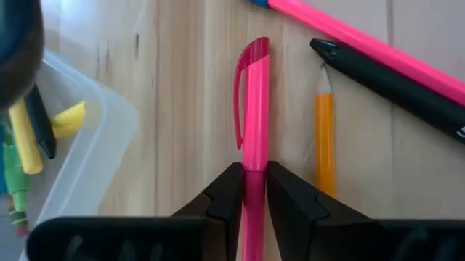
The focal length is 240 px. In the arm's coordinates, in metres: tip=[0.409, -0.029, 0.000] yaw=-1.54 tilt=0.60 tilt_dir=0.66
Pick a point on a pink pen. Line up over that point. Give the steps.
Pink pen: pixel (253, 109)
Where the gripper would land: (255, 174)
Offset right in the picture ≈ 0.003 m
Offset up in the picture ≈ 0.028 m
Picture right, in the arm's axes = (cos(yaw), sin(yaw)) = (cos(-1.54), sin(-1.54)) = (0.031, -1.000)
Picture up, in the arm's axes = (-sin(yaw), cos(yaw)) = (1.000, 0.031)
Move = offset right × picture right + offset up × picture up = 0.003 × (0.031, -1.000) + 0.028 × (1.000, 0.031) = (0.028, -0.002) m
Goal = tip + move = (0.409, -0.029) + (0.028, -0.002) = (0.437, -0.031) m
Distance to move = √(0.028² + (-0.002)²) = 0.028 m
Lined up to begin with (within 0.02 m)? 0.028 ≥ 0.02, so no
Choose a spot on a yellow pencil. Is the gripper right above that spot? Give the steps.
Yellow pencil: pixel (325, 141)
Where the gripper would land: (255, 174)
Offset right in the picture ≈ 0.030 m
Offset up in the picture ≈ 0.014 m
Picture right, in the arm's axes = (cos(yaw), sin(yaw)) = (cos(-1.54), sin(-1.54)) = (0.031, -1.000)
Picture up, in the arm's axes = (-sin(yaw), cos(yaw)) = (1.000, 0.031)
Move = offset right × picture right + offset up × picture up = 0.030 × (0.031, -1.000) + 0.014 × (1.000, 0.031) = (0.015, -0.030) m
Goal = tip + move = (0.409, -0.029) + (0.015, -0.030) = (0.424, -0.059) m
Distance to move = √(0.015² + (-0.030)²) = 0.034 m
Lined up (within 0.02 m)? 0.034 ≥ 0.02, so no
